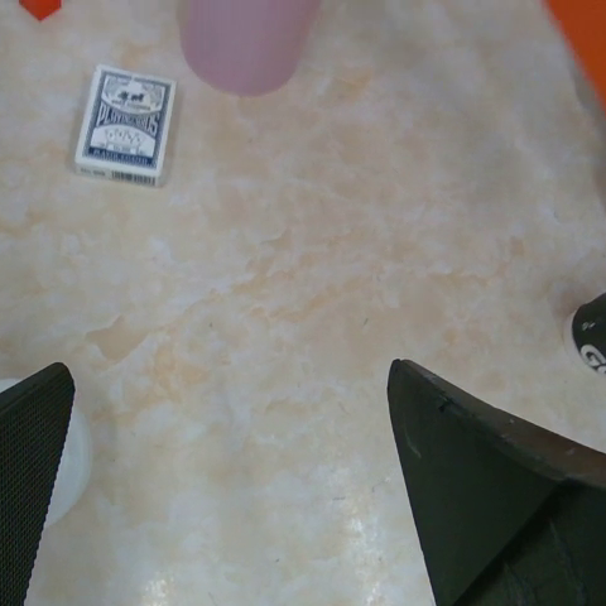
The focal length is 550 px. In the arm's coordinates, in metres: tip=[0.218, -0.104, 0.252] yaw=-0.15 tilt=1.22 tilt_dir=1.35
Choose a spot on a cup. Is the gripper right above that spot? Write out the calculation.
Cup: pixel (241, 34)
Going straight down, the gripper lands at: (166, 450)
Gap right in the picture: about 0.039 m
Gap up in the picture: about 0.298 m
Picture right, in the arm's axes = (cos(yaw), sin(yaw)) = (cos(-0.15), sin(-0.15)) = (0.989, -0.149)
Picture up, in the arm's axes = (-sin(yaw), cos(yaw)) = (0.149, 0.989)
Move = gap right * picture right + gap up * picture up = 0.039 * (0.989, -0.149) + 0.298 * (0.149, 0.989) = (0.083, 0.289) m
Goal = tip + move = (0.218, -0.104) + (0.083, 0.289) = (0.301, 0.185) m
Length of the move = sqrt(0.083^2 + 0.289^2) = 0.301 m
Lined up (within 0.02 m)? 0.301 >= 0.02, so no
